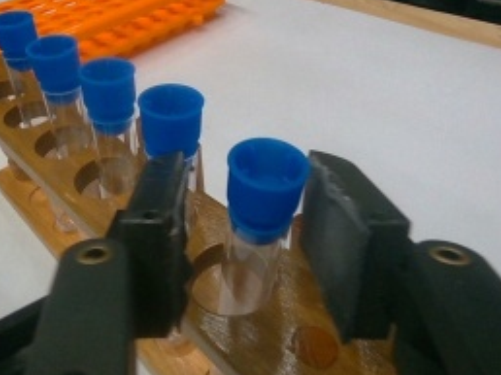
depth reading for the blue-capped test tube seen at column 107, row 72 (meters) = 0.128
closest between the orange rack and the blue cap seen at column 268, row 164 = blue cap
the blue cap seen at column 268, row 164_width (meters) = 0.013
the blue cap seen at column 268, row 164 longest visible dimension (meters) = 0.019
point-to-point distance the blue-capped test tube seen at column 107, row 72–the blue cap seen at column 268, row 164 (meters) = 0.069
